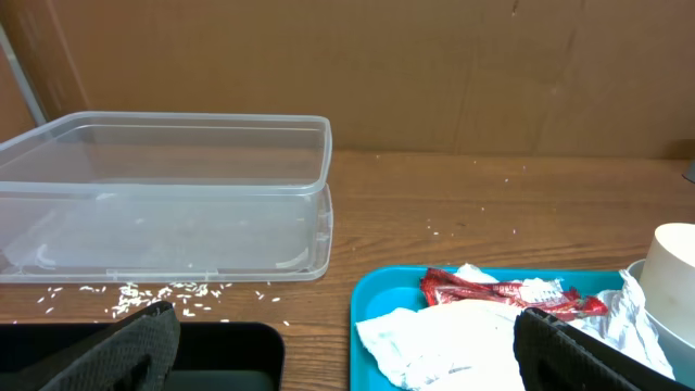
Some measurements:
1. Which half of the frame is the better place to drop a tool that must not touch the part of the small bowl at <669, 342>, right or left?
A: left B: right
A
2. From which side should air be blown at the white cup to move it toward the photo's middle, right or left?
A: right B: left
A
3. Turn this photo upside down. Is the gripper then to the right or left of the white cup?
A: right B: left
A
